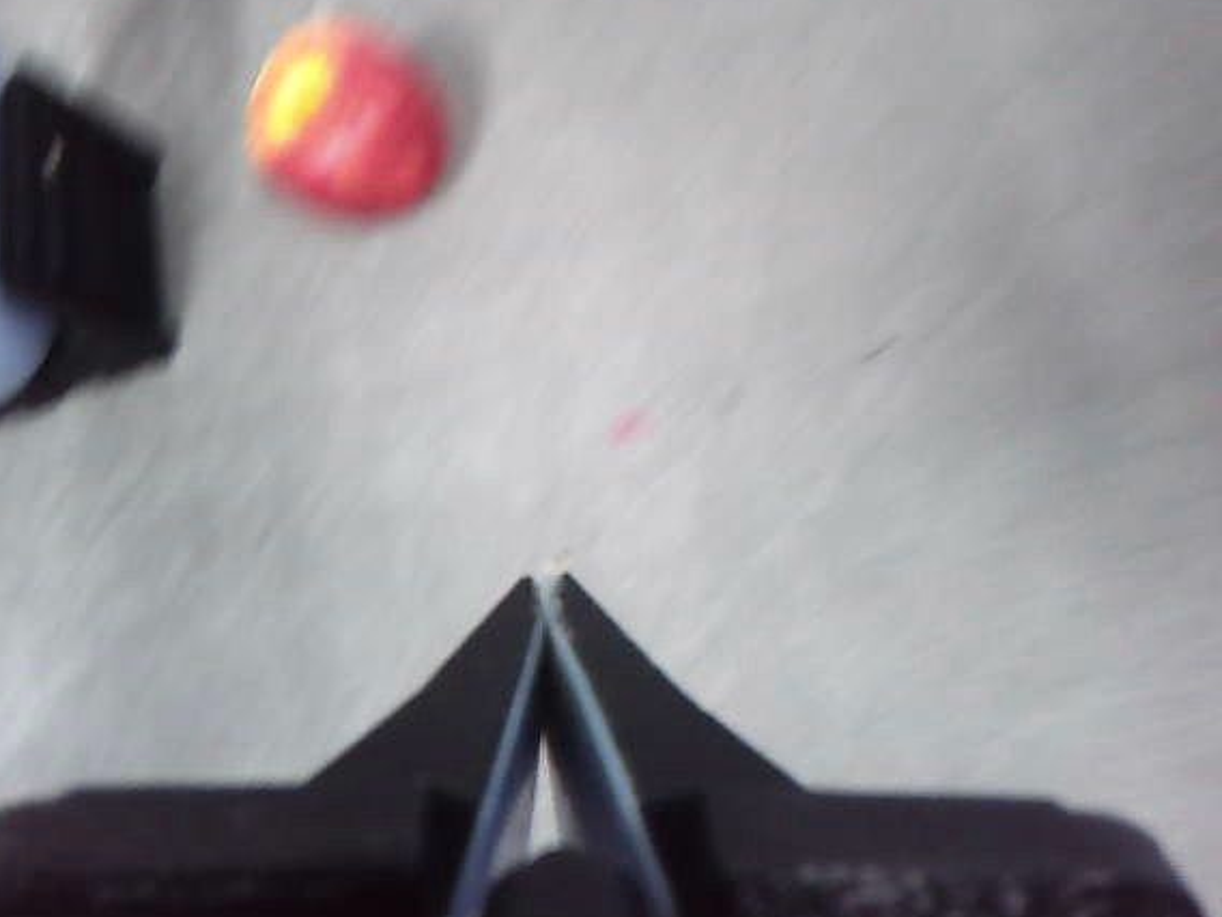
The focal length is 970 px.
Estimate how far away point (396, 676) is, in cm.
35.4
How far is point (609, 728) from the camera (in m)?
0.09
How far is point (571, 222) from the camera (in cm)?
37.8
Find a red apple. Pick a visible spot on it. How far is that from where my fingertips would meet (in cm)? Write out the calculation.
Where the fingertips would meet: at (549, 599), depth ≈ 13.4 cm
Red apple: at (345, 115), depth ≈ 35.8 cm
Forward = object depth − fingertip depth = 35.8 − 13.4 = 22.4 cm
Right of the fingertips ≈ -7.5 cm
Down from the fingertips ≈ -13.5 cm
Total distance = √(forward² + right² + down²) = √(22.4² + (-7.5)² + (-13.5)²) = 27.2 cm
